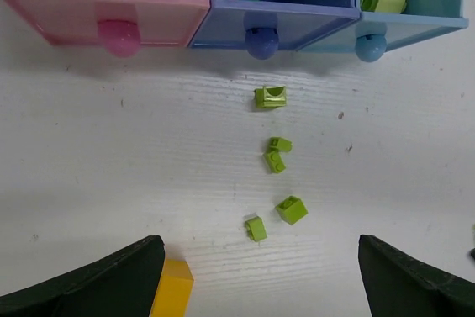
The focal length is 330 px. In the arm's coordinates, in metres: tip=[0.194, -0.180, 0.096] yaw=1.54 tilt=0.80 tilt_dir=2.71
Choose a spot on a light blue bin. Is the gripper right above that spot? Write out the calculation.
Light blue bin: pixel (380, 33)
Spot straight below the gripper: (215, 210)
Offset right in the picture ≈ 0.090 m
Offset up in the picture ≈ 0.110 m
Picture right, in the arm's axes = (cos(yaw), sin(yaw)) = (cos(1.54), sin(1.54)) = (0.031, 1.000)
Picture up, in the arm's axes = (-sin(yaw), cos(yaw)) = (-1.000, 0.031)
Move = offset right × picture right + offset up × picture up = 0.090 × (0.031, 1.000) + 0.110 × (-1.000, 0.031) = (-0.107, 0.093) m
New position = tip + move = (0.194, -0.180) + (-0.107, 0.093) = (0.087, -0.087) m
Distance to move = √((-0.107)² + 0.093²) = 0.142 m
Lined up (within 0.02 m)? 0.142 ≥ 0.02, so no
